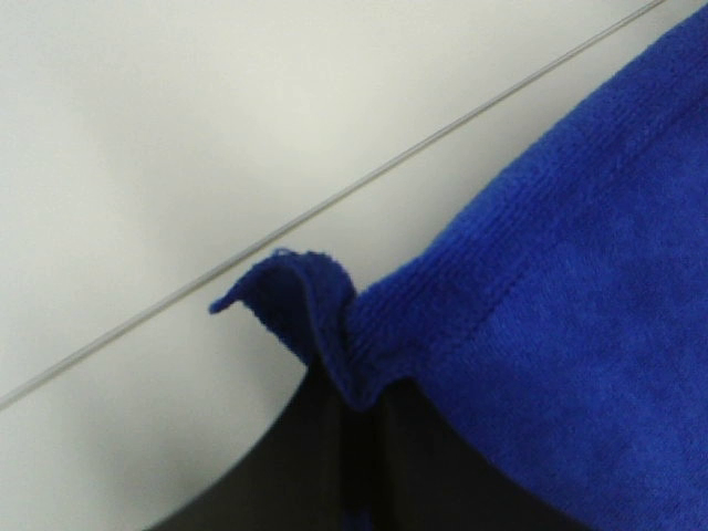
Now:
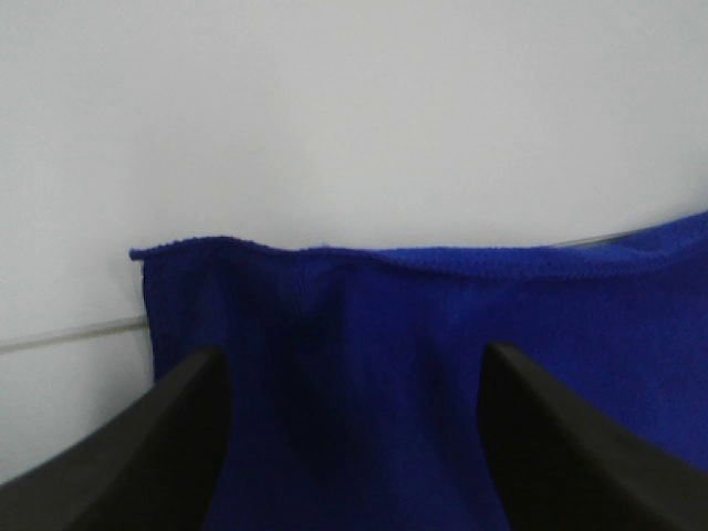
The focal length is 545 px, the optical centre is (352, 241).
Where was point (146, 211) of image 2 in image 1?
[44, 268]
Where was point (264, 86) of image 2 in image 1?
[107, 119]
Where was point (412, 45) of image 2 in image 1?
[227, 25]
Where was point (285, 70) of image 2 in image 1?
[121, 96]
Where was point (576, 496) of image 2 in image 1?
on the gripper
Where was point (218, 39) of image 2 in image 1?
[53, 93]
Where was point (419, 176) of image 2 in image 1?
[265, 144]
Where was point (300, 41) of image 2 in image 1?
[125, 64]
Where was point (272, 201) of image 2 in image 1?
[145, 217]
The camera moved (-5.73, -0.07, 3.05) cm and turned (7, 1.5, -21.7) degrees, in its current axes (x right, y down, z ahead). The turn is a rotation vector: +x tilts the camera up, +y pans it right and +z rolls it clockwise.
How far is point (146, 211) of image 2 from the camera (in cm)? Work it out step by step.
In image 1: (44, 268)
Lens distortion: small
Corrected for the turn = (44, 268) rotated by (-7, -1.5, 21.7) degrees = (25, 214)
Shift in x = 25 - 146 = -121 px
Pixels from centre = 25 - 352 = -327 px
Depth = (focal length * move right - pixels from centre * move ahead) / shift = (545 * (-5.73) - (-327) * 3.05) / (-121) = (-3122.85 - (-997.35)) / (-121) = -2125.5 / (-121) = 17.6 cm
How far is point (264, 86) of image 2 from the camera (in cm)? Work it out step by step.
In image 1: (107, 119)
Lens distortion: small
Corrected for the turn = (107, 119) rotated by (-7, -1.5, 21.7) degrees = (147, 103)
Shift in x = 147 - 264 = -117 px
Pixels from centre = 147 - 352 = -205 px
Depth = (focal length * move right - pixels from centre * move ahead) / shift = (545 * (-5.73) - (-205) * 3.05) / (-117) = (-3122.85 - (-625.25)) / (-117) = -2497.6 / (-117) = 21.3 cm
